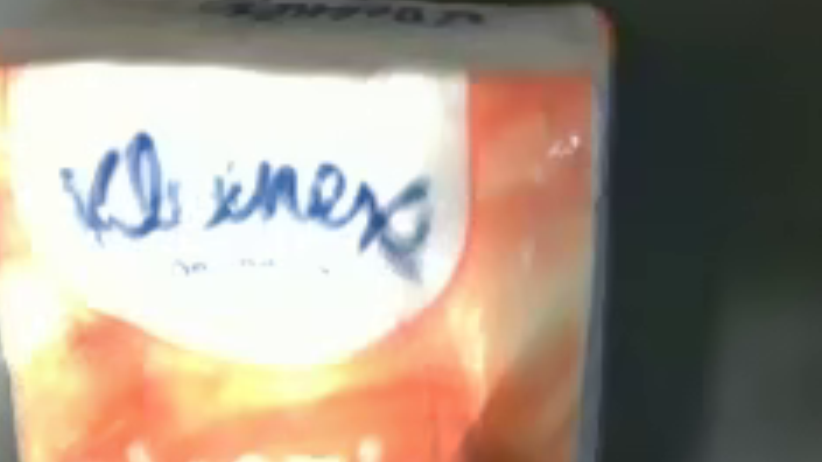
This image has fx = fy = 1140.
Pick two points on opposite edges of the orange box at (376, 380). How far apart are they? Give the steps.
True size: about 4.8 cm
Edge pixels: (16, 386), (593, 377)
Apparent size = sqrt((593 - 16)^2 + (386 - 377)^2) = 577 px
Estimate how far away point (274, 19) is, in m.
0.10
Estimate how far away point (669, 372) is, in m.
0.12
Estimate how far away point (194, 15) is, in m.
0.10
